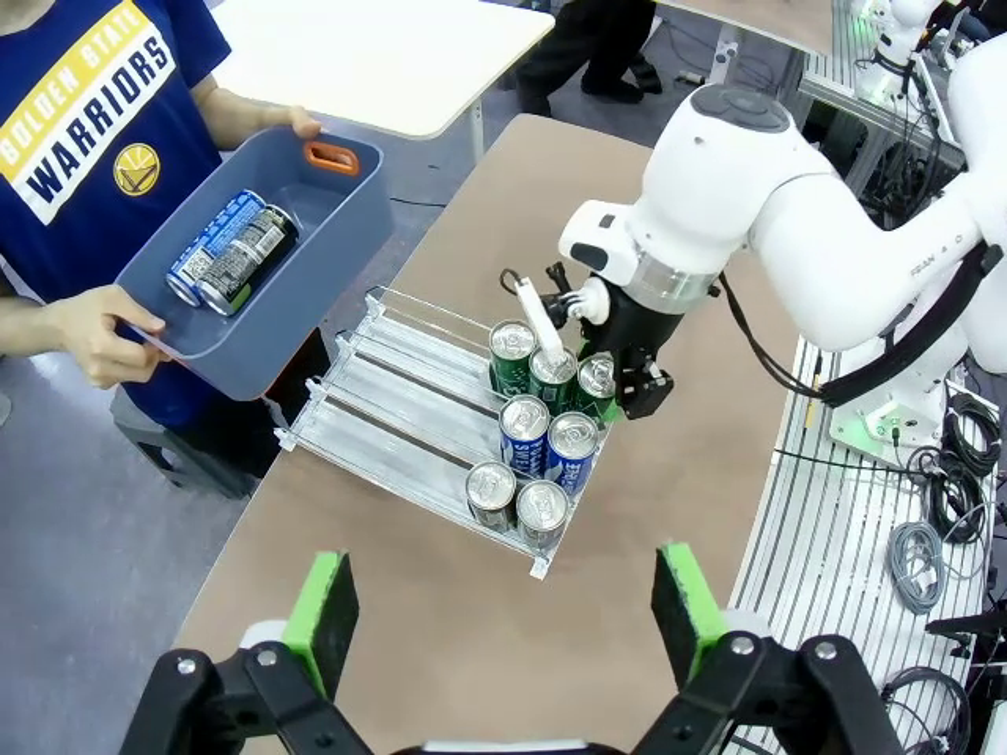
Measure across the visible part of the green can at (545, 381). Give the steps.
Physical span ~ 4.9 cm
Edges: (529, 381), (575, 383)
Span in the image = sqrt((575 - 529)**2 + (383 - 381)**2) = 46 px
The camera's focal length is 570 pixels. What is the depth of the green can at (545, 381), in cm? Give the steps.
Depth = focal length * physical span / span in the image = 570 * 4.9 / 46 = 60.7 cm
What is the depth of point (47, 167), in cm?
40.5
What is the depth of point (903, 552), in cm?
73.0
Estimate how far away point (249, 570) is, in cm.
63.7
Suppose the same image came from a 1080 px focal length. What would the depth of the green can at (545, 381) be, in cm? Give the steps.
Depth = focal length * physical span / span in the image = 1080 * 4.9 / 46 = 115.0 cm
